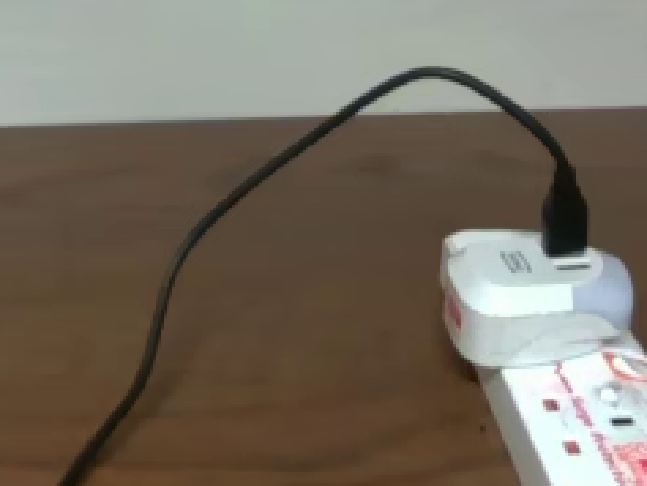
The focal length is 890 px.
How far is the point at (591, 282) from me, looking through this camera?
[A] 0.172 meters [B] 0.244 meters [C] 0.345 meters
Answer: C
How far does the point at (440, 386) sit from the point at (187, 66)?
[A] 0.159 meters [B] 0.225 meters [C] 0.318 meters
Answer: C
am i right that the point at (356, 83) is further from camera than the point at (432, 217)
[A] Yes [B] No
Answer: A
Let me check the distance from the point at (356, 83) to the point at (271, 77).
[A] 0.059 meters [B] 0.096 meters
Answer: A
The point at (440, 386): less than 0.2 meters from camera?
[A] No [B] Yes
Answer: A
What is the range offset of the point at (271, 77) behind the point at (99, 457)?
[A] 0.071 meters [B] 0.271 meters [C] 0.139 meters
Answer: B
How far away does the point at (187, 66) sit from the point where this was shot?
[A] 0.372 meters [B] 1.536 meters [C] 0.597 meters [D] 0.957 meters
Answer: C
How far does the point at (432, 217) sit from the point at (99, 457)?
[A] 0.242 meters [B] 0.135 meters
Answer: A
